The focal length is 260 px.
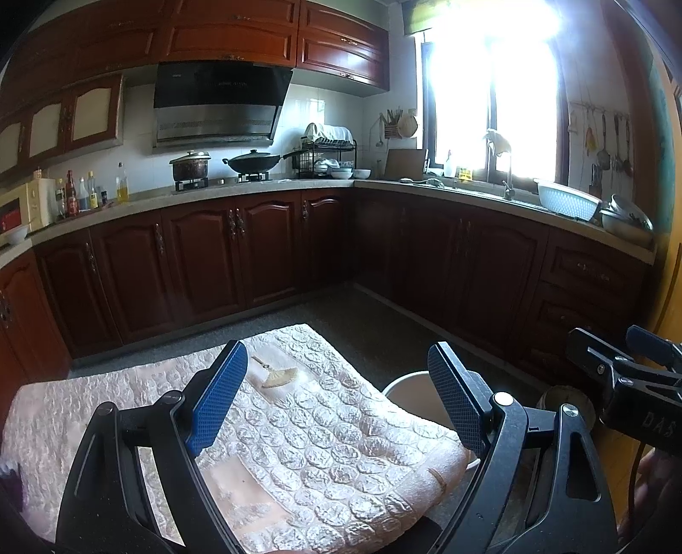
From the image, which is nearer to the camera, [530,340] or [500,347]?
[530,340]

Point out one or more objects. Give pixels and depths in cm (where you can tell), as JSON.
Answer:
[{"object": "pale quilted cloth", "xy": [341, 447], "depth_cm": 30.3}, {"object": "table", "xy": [78, 419]}]

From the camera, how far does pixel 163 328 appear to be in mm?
1206

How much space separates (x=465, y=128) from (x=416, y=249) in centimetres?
104.9

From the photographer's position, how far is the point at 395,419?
1.062 feet

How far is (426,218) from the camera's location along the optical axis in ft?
4.265

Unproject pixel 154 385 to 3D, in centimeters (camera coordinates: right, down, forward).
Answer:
(-33.6, 19.7, 37.0)

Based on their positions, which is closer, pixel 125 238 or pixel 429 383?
pixel 429 383

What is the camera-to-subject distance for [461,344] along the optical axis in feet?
4.223

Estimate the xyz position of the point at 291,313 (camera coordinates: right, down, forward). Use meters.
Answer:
(-0.283, 0.218, 1.643)

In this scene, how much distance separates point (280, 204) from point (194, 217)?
19.28 inches

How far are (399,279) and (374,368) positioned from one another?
1.986ft

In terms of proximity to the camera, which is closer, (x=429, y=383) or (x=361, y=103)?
(x=429, y=383)

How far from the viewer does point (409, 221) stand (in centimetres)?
139.6

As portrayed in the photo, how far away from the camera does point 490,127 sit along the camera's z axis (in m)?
1.316

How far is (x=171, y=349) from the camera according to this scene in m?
1.219

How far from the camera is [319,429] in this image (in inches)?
13.10

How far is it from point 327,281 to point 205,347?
3.078ft
